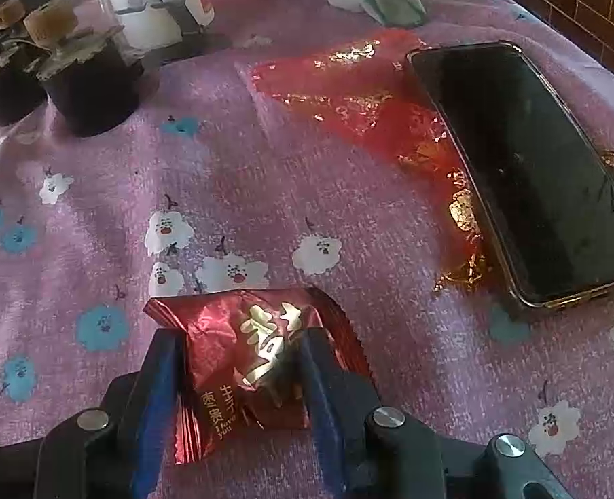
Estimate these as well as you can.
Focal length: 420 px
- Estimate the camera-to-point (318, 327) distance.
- Its depth is about 12.0 cm.
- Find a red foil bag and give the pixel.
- (362, 98)
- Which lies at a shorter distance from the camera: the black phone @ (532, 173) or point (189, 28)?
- It looks like the black phone @ (532, 173) is nearer.
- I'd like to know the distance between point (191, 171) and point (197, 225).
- Looks like 3.6 cm.
